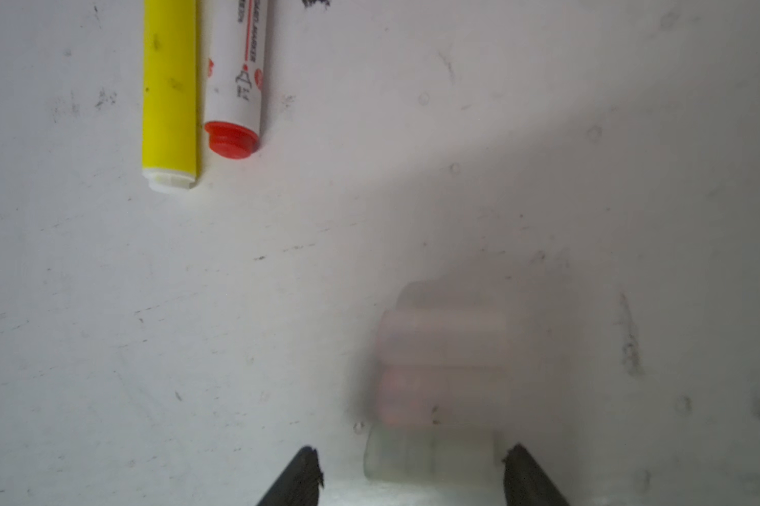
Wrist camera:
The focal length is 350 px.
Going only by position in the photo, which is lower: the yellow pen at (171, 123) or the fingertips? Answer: The fingertips are lower in the photo.
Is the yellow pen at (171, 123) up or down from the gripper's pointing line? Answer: Go up.
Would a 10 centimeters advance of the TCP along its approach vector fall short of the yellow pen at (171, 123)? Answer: no
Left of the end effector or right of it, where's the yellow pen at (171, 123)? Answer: The answer is left.
